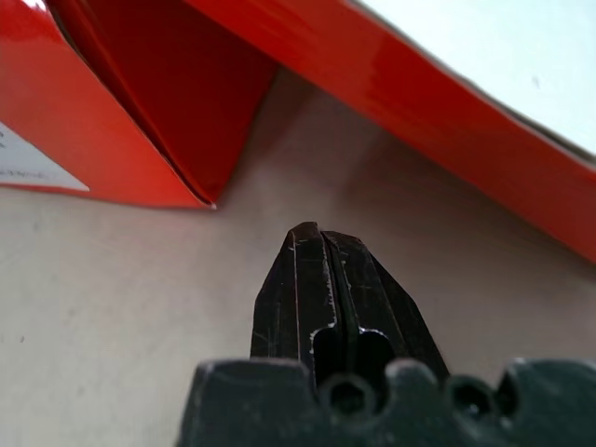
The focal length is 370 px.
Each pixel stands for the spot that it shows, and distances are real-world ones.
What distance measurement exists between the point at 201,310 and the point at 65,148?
2.31 inches

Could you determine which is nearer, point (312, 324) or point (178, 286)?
point (312, 324)

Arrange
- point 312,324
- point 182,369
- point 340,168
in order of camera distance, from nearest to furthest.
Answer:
point 312,324
point 182,369
point 340,168

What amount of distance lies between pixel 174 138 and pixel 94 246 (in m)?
0.05

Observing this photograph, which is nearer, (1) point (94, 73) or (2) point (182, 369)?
(1) point (94, 73)

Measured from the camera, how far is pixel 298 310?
0.07 meters

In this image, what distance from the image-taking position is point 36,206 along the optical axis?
12.8 cm

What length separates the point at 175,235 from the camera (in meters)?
0.12

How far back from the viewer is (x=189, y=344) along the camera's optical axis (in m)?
0.10

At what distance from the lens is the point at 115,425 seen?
0.09 metres

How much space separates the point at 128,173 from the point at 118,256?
0.088ft

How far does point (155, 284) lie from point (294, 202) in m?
0.05

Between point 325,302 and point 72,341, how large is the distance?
8.1 cm

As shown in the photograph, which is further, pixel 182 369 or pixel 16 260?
pixel 16 260

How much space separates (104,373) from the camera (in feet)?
0.32

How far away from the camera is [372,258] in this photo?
81 millimetres

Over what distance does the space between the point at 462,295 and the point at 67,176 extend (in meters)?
0.12

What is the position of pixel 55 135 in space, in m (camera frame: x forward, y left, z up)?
(0.095, 0.062, 0.023)

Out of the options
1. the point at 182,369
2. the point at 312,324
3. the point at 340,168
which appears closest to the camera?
the point at 312,324

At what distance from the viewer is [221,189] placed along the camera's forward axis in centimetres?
11.7

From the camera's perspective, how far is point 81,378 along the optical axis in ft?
0.32

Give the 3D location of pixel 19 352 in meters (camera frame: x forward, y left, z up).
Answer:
(0.104, 0.078, -0.036)

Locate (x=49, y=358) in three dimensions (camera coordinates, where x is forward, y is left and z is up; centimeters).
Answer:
(10.2, 6.8, -3.8)
